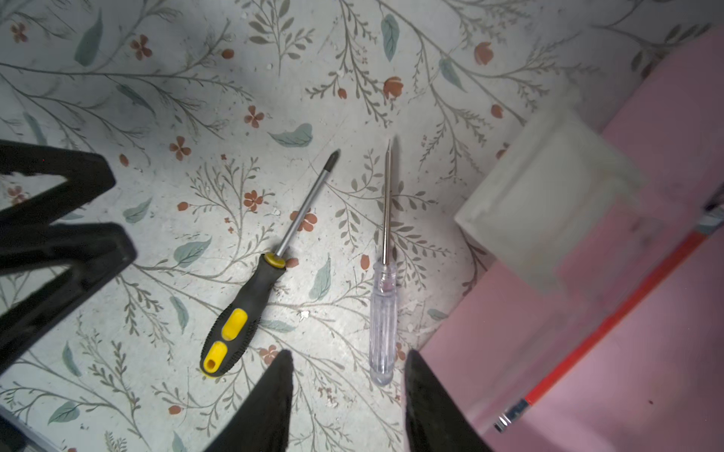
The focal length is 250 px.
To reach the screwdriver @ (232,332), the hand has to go left.
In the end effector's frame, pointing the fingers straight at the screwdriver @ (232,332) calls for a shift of 0.070 m to the left and 0.040 m down.
